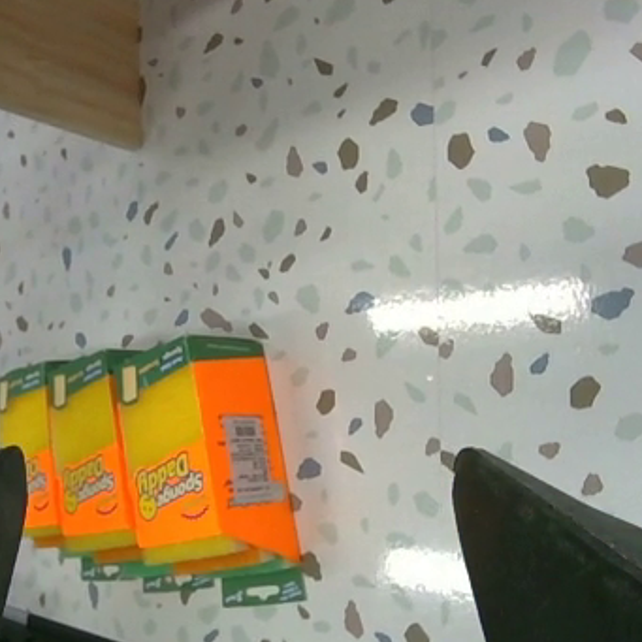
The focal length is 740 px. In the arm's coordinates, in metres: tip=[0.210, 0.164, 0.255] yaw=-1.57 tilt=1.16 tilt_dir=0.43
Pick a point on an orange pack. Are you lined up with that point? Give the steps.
Orange pack: pixel (198, 413)
Spot straight below the gripper: (623, 461)
Gap right in the picture ≈ -0.197 m
Gap up in the picture ≈ 0.026 m
Picture right, in the arm's axes = (cos(yaw), sin(yaw)) = (cos(-1.57), sin(-1.57)) = (0.001, -1.000)
Picture up, in the arm's axes = (-sin(yaw), cos(yaw)) = (1.000, 0.001)
Move = gap right × picture right + gap up × picture up = -0.197 × (0.001, -1.000) + 0.026 × (1.000, 0.001) = (0.026, 0.197) m
New position = tip + move = (0.210, 0.164) + (0.026, 0.197) = (0.236, 0.361) m
Distance to move = √(0.026² + 0.197²) = 0.199 m
Lined up (within 0.02 m)? 0.199 ≥ 0.02, so no
